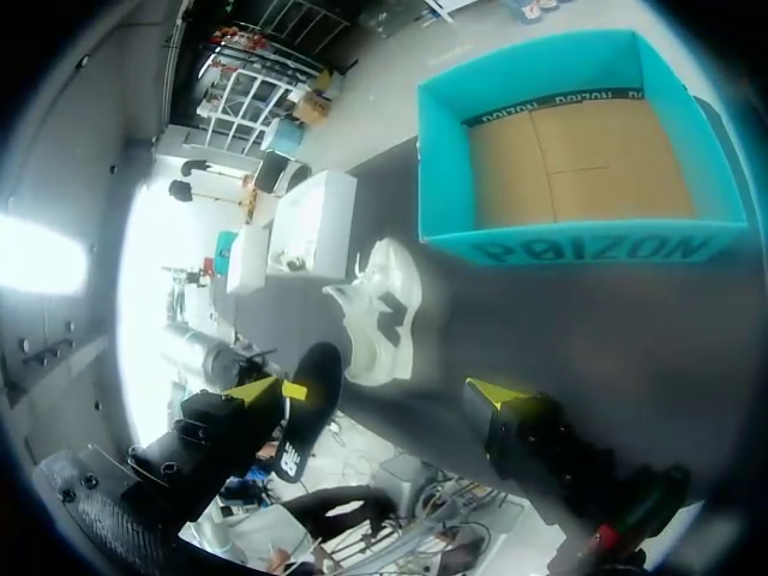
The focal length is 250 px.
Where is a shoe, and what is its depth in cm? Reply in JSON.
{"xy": [379, 303], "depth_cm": 44.9}
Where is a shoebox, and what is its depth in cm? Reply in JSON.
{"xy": [569, 150], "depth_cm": 26.4}
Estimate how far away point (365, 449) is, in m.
1.647
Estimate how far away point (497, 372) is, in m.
0.349
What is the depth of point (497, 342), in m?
0.356
